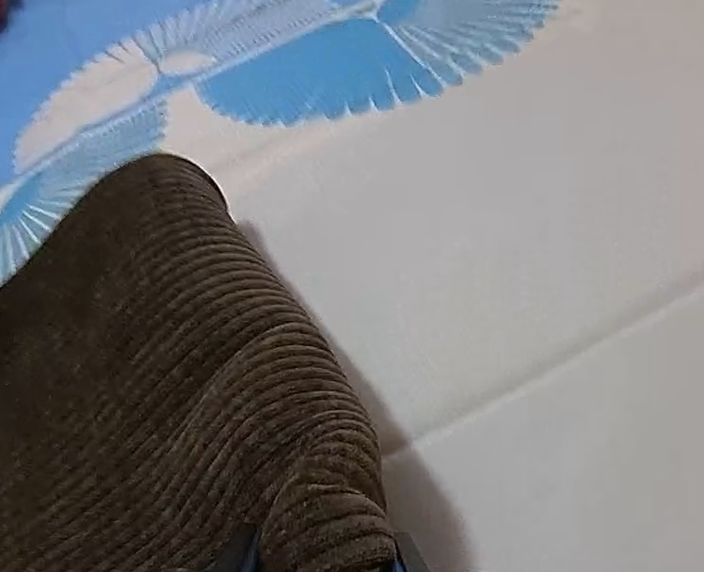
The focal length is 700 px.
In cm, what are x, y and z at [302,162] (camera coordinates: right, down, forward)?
(-2.6, -6.6, 37.0)

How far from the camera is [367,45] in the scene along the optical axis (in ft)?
1.457

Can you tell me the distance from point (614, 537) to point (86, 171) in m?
0.392

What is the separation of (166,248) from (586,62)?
0.864ft

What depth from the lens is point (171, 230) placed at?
0.228 m

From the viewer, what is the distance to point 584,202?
291mm

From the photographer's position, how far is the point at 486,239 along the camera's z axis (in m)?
0.293

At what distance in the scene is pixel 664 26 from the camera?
0.374 meters

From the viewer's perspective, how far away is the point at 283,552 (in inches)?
4.93

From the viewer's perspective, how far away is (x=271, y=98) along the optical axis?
1.420 ft

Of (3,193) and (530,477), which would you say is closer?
(530,477)

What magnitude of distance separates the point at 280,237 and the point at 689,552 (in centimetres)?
22.6

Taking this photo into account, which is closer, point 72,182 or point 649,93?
point 649,93

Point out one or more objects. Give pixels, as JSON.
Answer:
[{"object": "pants", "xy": [105, 424]}]

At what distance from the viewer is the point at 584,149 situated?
1.034 feet

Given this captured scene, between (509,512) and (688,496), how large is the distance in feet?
0.186

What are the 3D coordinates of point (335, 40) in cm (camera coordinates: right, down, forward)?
(-1.0, -16.8, 46.3)
